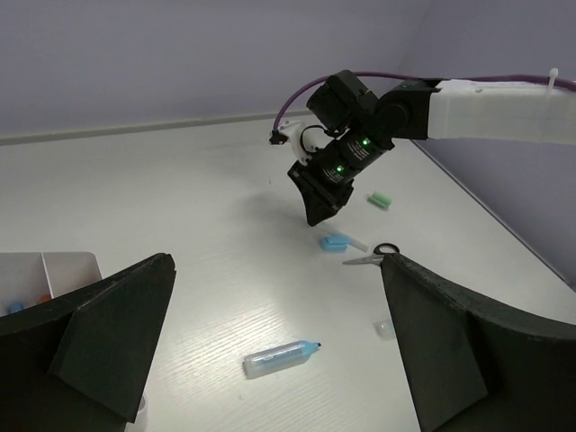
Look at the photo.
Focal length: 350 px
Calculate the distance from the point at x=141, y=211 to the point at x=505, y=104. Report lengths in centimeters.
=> 49.1
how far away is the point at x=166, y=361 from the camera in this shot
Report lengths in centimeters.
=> 40.5
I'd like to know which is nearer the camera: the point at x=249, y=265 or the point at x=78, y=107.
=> point at x=249, y=265
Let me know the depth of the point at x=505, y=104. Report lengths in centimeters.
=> 35.3
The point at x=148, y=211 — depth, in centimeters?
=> 53.8
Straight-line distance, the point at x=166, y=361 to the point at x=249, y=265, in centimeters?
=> 17.6
